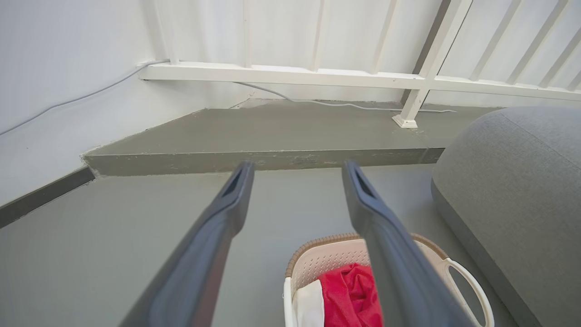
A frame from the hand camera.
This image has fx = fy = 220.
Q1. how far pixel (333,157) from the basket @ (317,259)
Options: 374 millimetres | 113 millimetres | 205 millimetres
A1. 374 millimetres

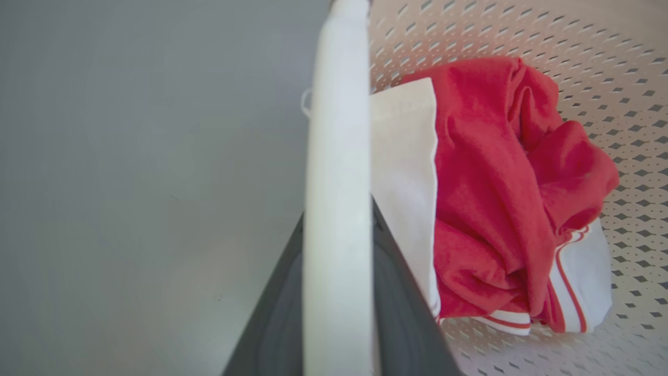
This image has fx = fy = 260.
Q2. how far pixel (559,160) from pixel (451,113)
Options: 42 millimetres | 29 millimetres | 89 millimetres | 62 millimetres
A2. 62 millimetres

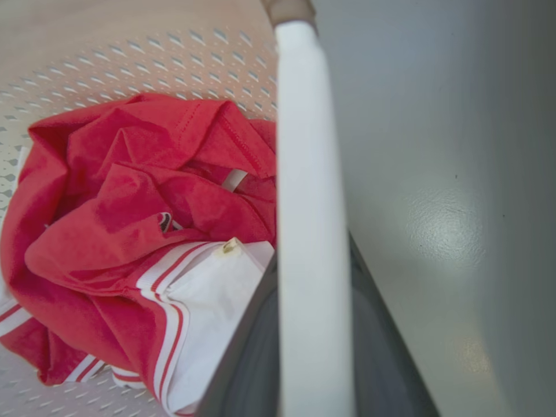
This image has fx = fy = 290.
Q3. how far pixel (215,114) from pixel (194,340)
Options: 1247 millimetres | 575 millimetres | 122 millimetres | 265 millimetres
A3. 122 millimetres

